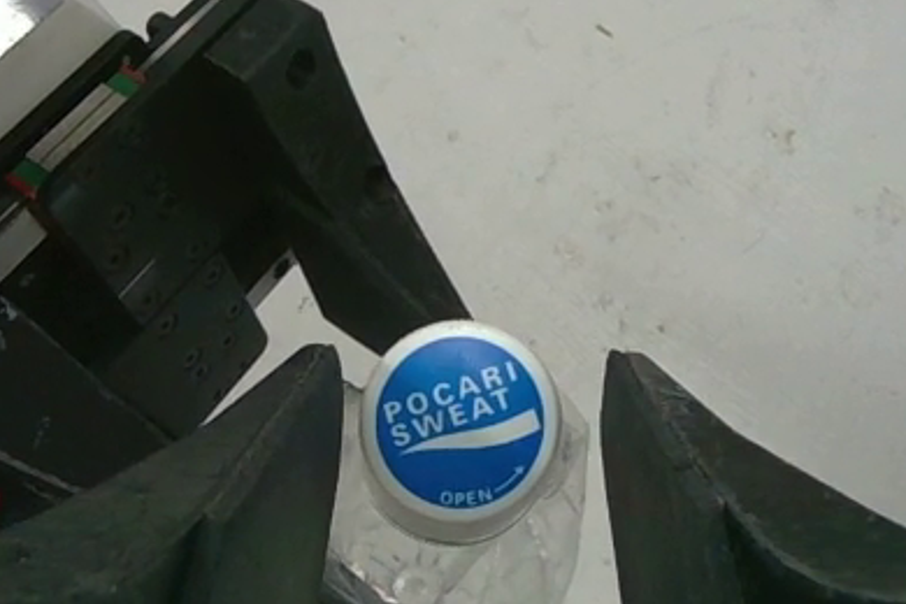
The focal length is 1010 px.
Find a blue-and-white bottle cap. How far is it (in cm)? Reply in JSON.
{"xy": [463, 421], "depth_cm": 14.6}
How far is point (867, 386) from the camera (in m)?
0.509
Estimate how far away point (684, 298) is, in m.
0.541
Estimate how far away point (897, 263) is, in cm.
52.8
